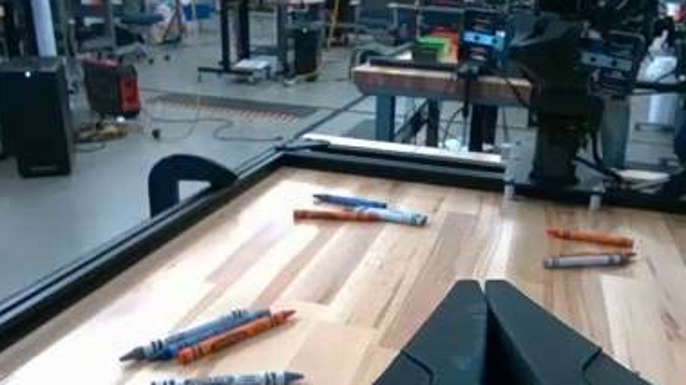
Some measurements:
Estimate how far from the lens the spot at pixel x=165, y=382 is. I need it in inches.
Approx. 15.0 inches.
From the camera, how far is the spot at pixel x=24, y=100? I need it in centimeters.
Approx. 357.0 centimeters.
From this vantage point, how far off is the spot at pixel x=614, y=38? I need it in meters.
Approx. 0.523 meters.
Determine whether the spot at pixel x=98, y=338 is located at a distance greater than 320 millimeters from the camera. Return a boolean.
True
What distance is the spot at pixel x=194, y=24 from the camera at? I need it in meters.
Approx. 5.689 meters.
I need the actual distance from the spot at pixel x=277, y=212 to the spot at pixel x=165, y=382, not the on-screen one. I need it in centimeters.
Approx. 30.9 centimeters.
